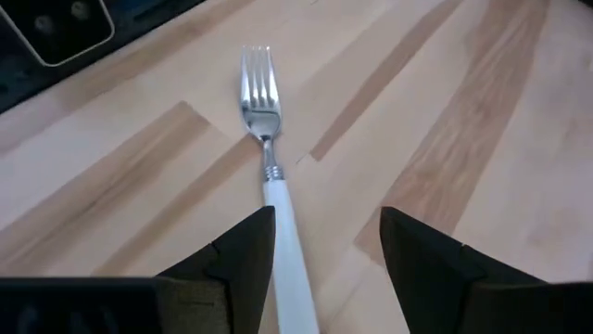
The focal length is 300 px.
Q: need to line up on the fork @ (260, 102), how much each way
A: left by 1.4 inches, up by 1.1 inches
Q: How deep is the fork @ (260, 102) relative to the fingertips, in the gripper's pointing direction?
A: 3.7 inches
